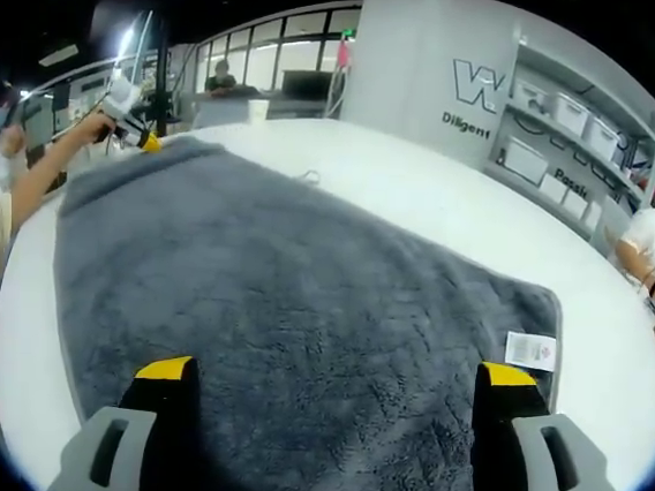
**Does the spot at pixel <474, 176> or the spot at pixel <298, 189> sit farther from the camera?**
the spot at pixel <474, 176>

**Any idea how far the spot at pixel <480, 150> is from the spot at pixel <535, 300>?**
2.424m

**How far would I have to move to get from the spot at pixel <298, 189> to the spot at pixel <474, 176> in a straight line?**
0.606m

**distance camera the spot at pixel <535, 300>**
0.163m

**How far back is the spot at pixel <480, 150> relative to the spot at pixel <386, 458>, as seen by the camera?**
1.854m

